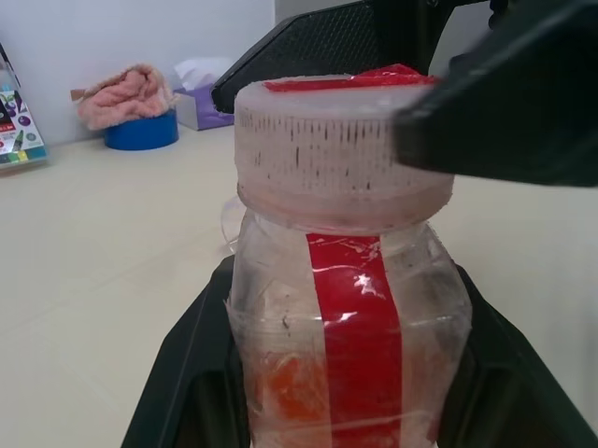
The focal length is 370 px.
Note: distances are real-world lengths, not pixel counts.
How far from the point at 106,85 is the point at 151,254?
1.244ft

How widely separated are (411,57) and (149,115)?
0.562 m

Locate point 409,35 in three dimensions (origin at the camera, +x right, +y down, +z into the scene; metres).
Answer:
(0.029, -0.049, 0.096)

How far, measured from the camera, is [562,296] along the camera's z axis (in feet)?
0.935

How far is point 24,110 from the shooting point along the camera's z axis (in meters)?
0.492

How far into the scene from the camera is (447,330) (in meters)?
0.058

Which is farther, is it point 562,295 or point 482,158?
point 562,295

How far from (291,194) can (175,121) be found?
626 mm

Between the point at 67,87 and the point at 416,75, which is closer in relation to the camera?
the point at 416,75

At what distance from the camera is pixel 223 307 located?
67mm

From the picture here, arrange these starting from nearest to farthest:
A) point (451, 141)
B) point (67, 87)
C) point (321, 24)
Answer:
point (451, 141), point (321, 24), point (67, 87)

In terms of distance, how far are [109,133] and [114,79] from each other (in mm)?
83

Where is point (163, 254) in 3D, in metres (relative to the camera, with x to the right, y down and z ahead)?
(-0.121, 0.027, 0.330)

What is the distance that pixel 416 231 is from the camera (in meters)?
0.062

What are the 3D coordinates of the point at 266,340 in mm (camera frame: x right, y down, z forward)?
(-5, 18, 58)

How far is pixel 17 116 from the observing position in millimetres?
486

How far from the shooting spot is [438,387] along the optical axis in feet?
0.199

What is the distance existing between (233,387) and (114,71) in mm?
707

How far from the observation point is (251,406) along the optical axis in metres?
0.063

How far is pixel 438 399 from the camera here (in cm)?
6.2

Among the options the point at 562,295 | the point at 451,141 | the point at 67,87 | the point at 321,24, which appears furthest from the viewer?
the point at 67,87

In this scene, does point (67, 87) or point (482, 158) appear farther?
point (67, 87)

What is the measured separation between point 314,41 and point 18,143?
1.804 feet
